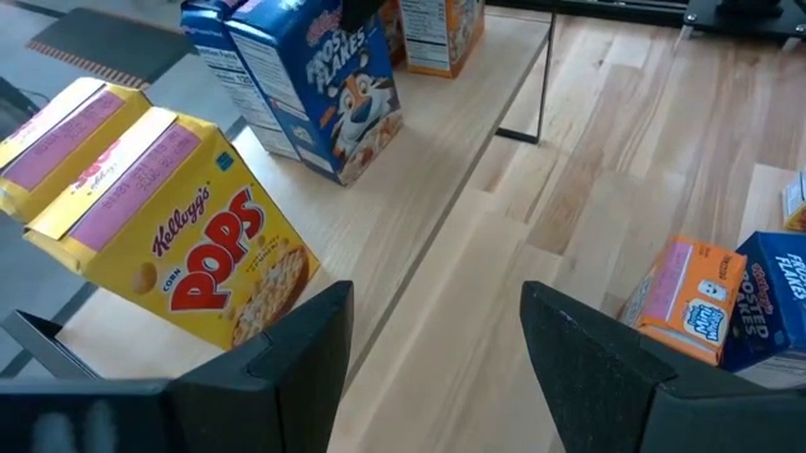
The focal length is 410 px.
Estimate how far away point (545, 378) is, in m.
0.091
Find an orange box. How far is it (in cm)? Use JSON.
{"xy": [443, 23], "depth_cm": 29.1}
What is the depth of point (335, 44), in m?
0.225
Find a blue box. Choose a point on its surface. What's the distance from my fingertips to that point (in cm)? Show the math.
Where the fingertips would meet: at (443, 301), depth ≈ 11.0 cm
Blue box: at (320, 67), depth ≈ 22.3 cm
Forward = object depth - fingertip depth = 22.3 - 11.0 = 11.3 cm
Right of the fingertips ≈ -5.7 cm
Down from the fingertips ≈ -10.8 cm
Total distance = √(forward² + right² + down²) = √(11.3² + (-5.7)² + (-10.8)²) = 16.6 cm
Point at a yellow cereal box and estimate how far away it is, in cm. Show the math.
Pixel: (166, 225)
Edges: (127, 297), (253, 176)
Apparent size = √((253 - 127)² + (297 - 176)²) = 175 px
Actual size ≈ 7.1 cm
Distance from the camera = focal length · actual size / apparent size = 410 · 7.1 / 175 = 16.6 cm
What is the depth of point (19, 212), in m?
0.160
